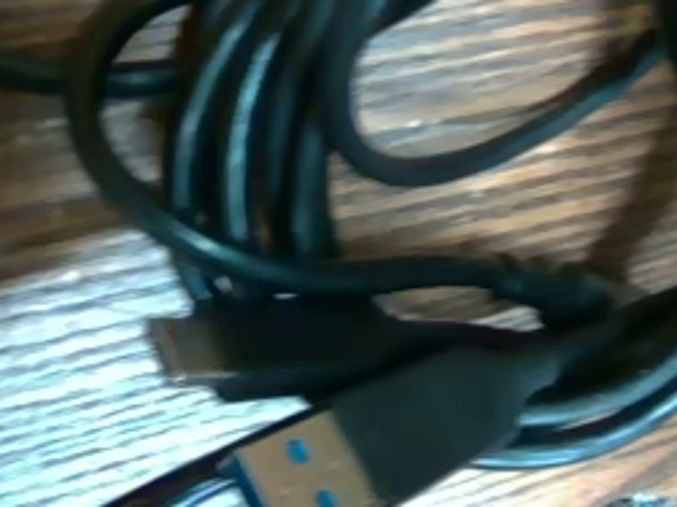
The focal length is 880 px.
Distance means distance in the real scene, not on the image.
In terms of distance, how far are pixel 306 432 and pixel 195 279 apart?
0.026 metres

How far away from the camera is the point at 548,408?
119 mm

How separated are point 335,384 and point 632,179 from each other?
7.2 centimetres

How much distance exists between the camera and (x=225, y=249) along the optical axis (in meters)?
0.103

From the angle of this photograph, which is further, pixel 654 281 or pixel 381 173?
pixel 654 281

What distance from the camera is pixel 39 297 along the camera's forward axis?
12.2 centimetres

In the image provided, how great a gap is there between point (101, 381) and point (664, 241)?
9.6cm

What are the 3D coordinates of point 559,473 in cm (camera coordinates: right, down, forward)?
(4.2, 4.1, 16.3)

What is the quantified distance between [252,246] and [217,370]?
0.67 inches

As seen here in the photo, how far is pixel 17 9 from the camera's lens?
0.108 m

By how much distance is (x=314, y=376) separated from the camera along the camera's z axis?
0.098m

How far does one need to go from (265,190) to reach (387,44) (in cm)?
3.2

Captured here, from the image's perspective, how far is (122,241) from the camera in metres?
0.122

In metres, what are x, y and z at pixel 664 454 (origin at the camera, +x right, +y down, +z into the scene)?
(0.065, 0.040, 0.170)

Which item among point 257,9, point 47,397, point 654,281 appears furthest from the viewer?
point 654,281

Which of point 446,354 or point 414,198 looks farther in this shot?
point 414,198

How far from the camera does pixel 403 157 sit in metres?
0.127

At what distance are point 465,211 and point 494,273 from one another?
0.011 meters

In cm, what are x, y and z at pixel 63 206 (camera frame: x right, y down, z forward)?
(-3.6, -0.6, 11.8)

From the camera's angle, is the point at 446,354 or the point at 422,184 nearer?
the point at 446,354

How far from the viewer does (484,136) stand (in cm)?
13.3

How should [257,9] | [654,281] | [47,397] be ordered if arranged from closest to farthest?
[257,9], [47,397], [654,281]

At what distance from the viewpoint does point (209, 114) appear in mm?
105
